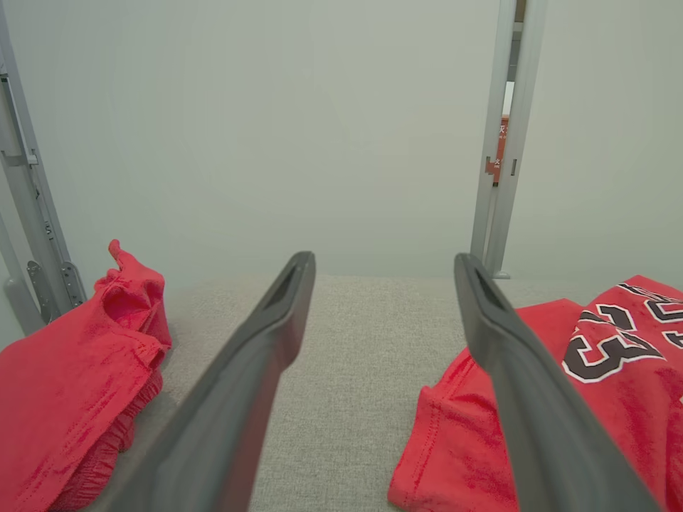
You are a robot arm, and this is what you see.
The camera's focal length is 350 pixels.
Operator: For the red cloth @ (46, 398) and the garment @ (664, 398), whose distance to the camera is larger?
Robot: The red cloth.
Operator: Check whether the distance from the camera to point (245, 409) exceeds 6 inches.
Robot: No.
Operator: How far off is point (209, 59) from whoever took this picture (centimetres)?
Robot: 69.3 centimetres.
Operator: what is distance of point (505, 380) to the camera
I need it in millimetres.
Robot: 71 millimetres.
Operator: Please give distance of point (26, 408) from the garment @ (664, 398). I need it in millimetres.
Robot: 420 millimetres.
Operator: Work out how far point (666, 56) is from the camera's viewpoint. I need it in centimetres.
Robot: 57.9 centimetres.
